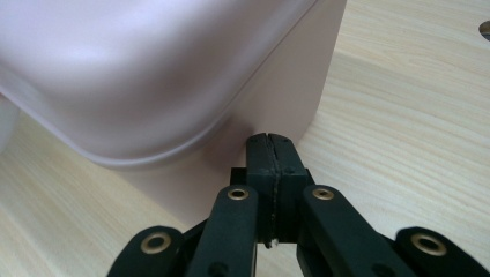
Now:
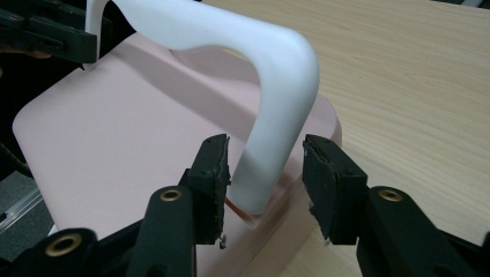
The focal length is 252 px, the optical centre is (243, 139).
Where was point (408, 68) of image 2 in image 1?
[386, 44]
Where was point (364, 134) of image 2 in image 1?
[347, 126]
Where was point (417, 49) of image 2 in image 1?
[391, 23]
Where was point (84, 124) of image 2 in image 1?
out of view
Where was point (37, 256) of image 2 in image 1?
on the gripper
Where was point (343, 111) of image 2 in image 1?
hidden
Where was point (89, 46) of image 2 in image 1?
moved
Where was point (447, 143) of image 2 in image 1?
[450, 134]
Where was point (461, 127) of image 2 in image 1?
[460, 113]
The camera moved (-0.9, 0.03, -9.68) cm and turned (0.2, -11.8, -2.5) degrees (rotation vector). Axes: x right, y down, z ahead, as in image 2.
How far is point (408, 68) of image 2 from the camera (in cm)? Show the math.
In image 1: (386, 44)
Lens distortion: small
Without the rotation = (386, 44) rotated by (-0.2, 11.8, 2.5) degrees = (470, 38)
Parallax in x = 470 − 408 = 62 px
Pixels from centre = 470 − 243 = 227 px
Depth = (focal length × move right − pixels from centre × move ahead) ÷ parallax = (252 × (-0.9) − 227 × (-9.68)) ÷ 62 = (-226.8 − (-2197.36)) ÷ 62 = 1970.56 ÷ 62 = 31.8 cm
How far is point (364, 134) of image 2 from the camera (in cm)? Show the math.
In image 1: (347, 126)
Lens distortion: small
Without the rotation = (347, 126) rotated by (-0.2, 11.8, 2.5) degrees = (415, 132)
Parallax in x = 415 − 364 = 51 px
Pixels from centre = 415 − 243 = 172 px
Depth = (focal length × move right − pixels from centre × move ahead) ÷ parallax = (252 × (-0.9) − 172 × (-9.68)) ÷ 51 = (-226.8 − (-1664.96)) ÷ 51 = 1438.16 ÷ 51 = 28.2 cm
